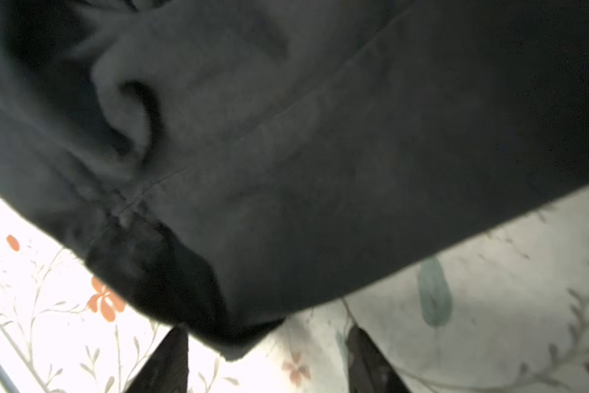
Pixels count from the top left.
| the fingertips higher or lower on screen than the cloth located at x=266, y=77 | lower |
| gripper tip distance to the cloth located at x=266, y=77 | 7 cm |
